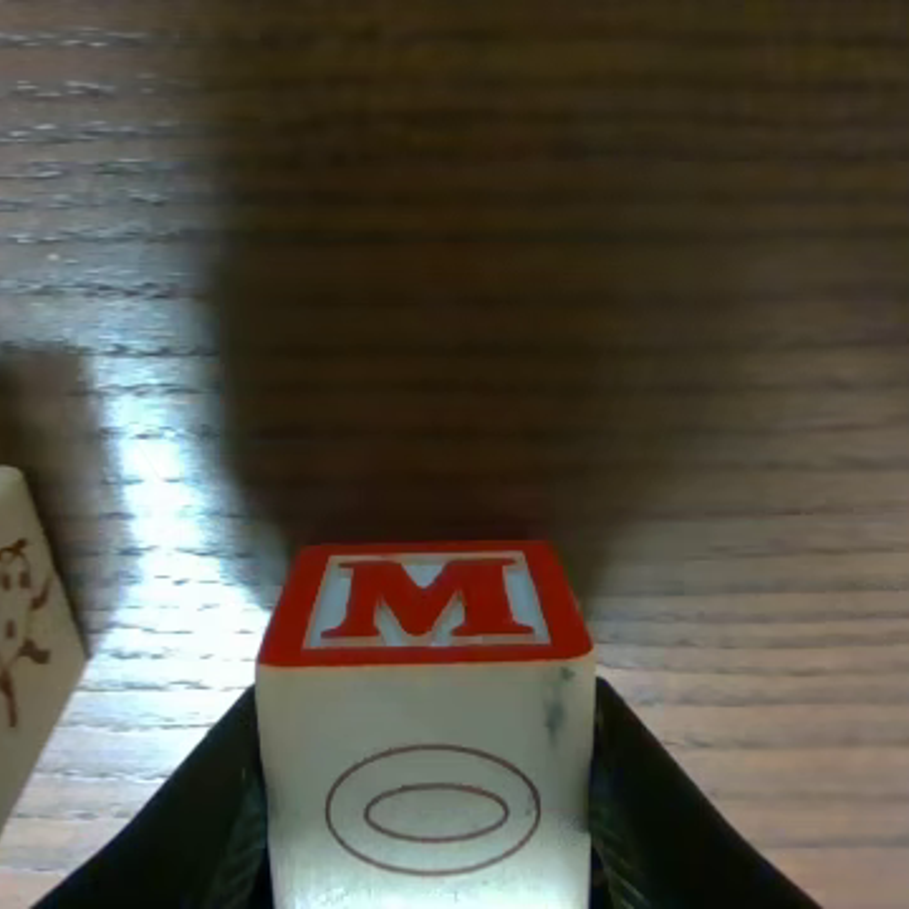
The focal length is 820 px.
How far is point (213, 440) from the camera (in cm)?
9.2
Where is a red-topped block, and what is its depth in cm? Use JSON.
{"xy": [425, 657], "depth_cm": 7.2}
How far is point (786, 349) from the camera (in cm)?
8.9
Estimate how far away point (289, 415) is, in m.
0.09
